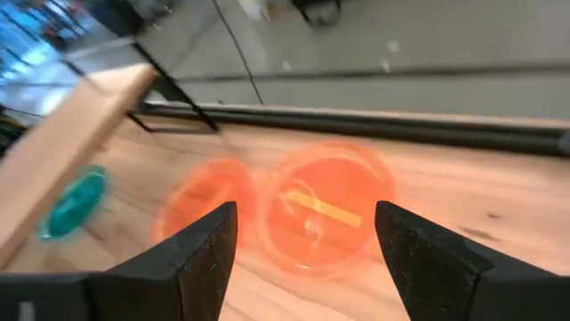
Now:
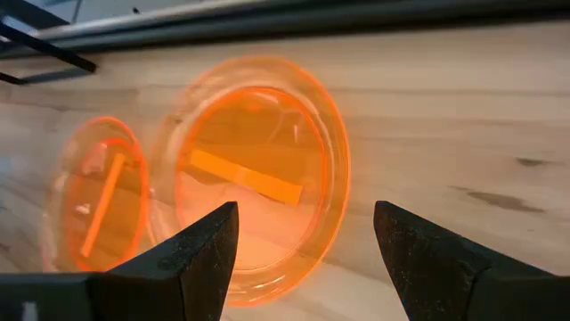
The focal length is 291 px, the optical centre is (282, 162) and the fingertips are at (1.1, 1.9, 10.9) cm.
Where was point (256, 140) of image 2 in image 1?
[335, 187]
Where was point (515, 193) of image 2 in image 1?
[485, 230]
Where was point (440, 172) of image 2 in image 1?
[445, 215]
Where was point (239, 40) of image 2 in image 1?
[331, 132]
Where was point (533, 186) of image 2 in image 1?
[495, 228]
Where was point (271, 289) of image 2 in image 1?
[329, 273]
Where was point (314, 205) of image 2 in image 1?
[369, 227]
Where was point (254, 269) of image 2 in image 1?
[319, 261]
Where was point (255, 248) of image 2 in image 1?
[322, 249]
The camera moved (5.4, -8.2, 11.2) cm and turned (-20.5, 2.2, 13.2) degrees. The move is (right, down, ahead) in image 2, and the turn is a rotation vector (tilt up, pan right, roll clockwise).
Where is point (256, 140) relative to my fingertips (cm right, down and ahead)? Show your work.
In image 1: (335, 187)
Lens distortion: small
With the camera's turn undone = (335, 187) rotated by (20.5, -2.2, -13.2) degrees = (318, 70)
Disparity in y = 70 − 140 = -70 px
Pixels from centre = 70 − 162 = -92 px
Depth = (focal length × move down − pixels from centre × move ahead) / disparity = (291 × (-8.2) − (-92) × 11.2) / (-70) = (-2386.2 − (-1030.4)) / (-70) = -1355.8 / (-70) = 19.4 cm
Right of the camera = (x − centre x) × depth / focal length = (256 − 282) × 19.4 / 291 = -1.7 cm
Down from the camera = (y − centre y) × depth / focal length = (140 − 162) × 19.4 / 291 = -1.5 cm
From the fingertips = (right, down, depth) − fingertips = (-1.7, -1.5, 19.4) − (1.1, 1.9, 10.9) = (-2.8, -3.4, 8.5) cm
Would closing now pinch that exact spot? no
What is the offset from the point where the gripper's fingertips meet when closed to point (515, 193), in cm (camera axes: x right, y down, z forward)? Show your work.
In image 1: (485, 230)
Lens distortion: small
With the camera's turn undone = (485, 230) rotated by (20.5, -2.2, -13.2) degrees = (469, 79)
Disparity in y = 79 − 193 = -114 px
Pixels from centre = 79 − 162 = -83 px
Depth = (focal length × move down − pixels from centre × move ahead) / disparity = (291 × (-8.2) − (-83) × 11.2) / (-114) = (-2386.2 − (-929.6)) / (-114) = -1456.6 / (-114) = 12.8 cm
Right of the camera ≈ 10.4 cm
Down from the camera ≈ 1.4 cm
From the fingertips = (right, down, depth) − fingertips = (10.4, 1.4, 12.8) − (1.1, 1.9, 10.9) = (9.3, -0.5, 1.9) cm
Would closing now pinch that exact spot? no
